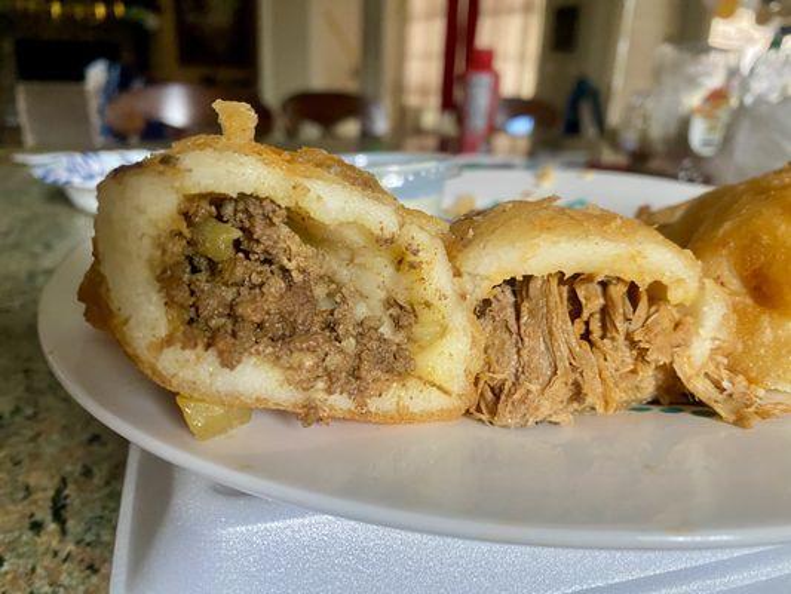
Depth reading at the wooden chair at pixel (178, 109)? Around 2.988 meters
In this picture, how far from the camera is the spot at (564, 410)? Around 0.760 meters
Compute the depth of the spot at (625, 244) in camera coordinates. Around 0.755 meters
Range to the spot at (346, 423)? Around 0.727 meters
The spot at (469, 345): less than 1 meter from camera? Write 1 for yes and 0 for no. 1
